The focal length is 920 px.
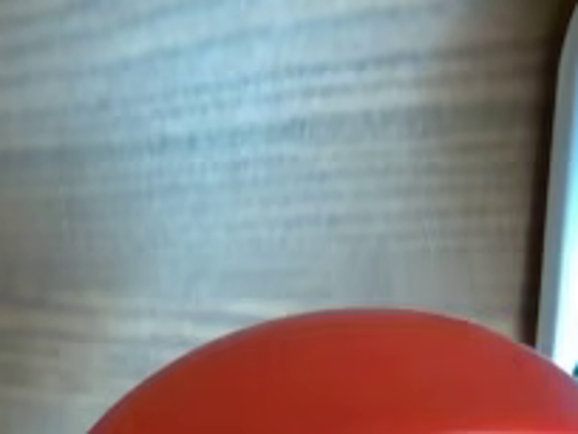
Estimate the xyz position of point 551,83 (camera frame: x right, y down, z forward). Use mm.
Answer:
(83, -44, 334)

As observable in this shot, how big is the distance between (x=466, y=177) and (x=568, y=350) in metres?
0.063

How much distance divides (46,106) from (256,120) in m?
0.068

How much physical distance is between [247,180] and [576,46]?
0.109 meters

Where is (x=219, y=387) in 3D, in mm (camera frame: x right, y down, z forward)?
(-7, 16, 86)

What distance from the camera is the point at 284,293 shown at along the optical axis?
1.032 feet

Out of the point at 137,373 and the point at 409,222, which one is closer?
the point at 137,373

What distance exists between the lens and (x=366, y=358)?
87 mm

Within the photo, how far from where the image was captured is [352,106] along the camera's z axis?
0.315 meters

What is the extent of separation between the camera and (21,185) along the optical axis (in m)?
0.286

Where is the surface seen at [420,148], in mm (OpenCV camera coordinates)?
(41, -22, 323)

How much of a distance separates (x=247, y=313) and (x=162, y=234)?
0.128 ft

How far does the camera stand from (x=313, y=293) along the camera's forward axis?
317 mm

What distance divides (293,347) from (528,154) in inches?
10.17

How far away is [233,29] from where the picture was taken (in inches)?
11.88

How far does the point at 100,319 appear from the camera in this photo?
0.298m

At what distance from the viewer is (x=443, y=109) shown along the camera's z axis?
0.324m

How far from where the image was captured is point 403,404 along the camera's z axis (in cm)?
8.2

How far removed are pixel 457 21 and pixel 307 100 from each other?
0.183 ft
